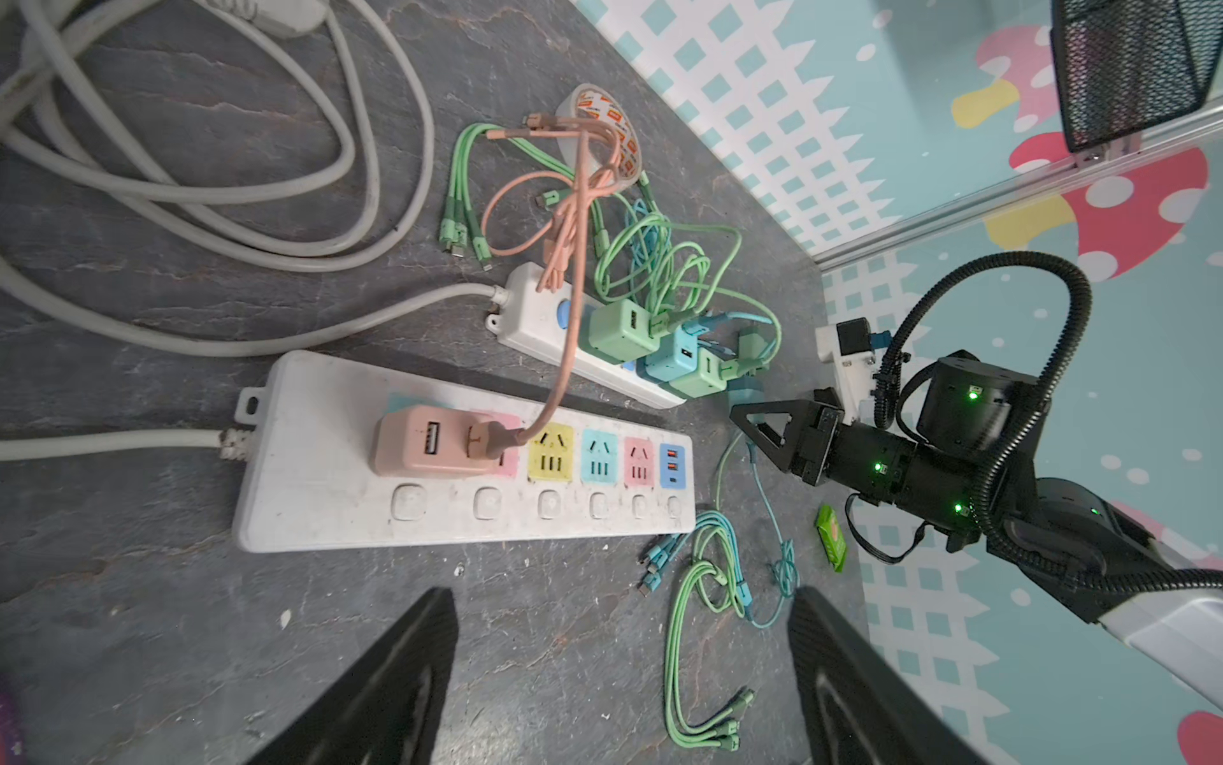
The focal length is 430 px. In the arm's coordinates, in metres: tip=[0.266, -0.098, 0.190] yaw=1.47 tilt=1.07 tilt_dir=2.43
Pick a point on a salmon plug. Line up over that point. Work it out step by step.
Salmon plug: at (423, 440)
Spot straight below the gripper: (362, 568)
Error right in the image: about -0.008 m, after correcting for the viewing angle (in raw pixels, the point is right of the landing spot)
Error up in the image: about 0.048 m
Image right, in the arm's axes = (cos(yaw), sin(yaw)) = (cos(1.47), sin(1.47)) = (0.101, 0.995)
Image up, in the arm's axes = (-sin(yaw), cos(yaw)) = (-0.995, 0.101)
Move = error right * image right + error up * image up = -0.008 * (0.101, 0.995) + 0.048 * (-0.995, 0.101) = (-0.049, -0.003) m
Target = tip + move = (0.266, -0.098) + (-0.049, -0.003) = (0.217, -0.101) m
Distance to move = sqrt((-0.049)^2 + (-0.003)^2) = 0.049 m
Lined up to begin with (within 0.02 m)? 0.049 >= 0.02, so no
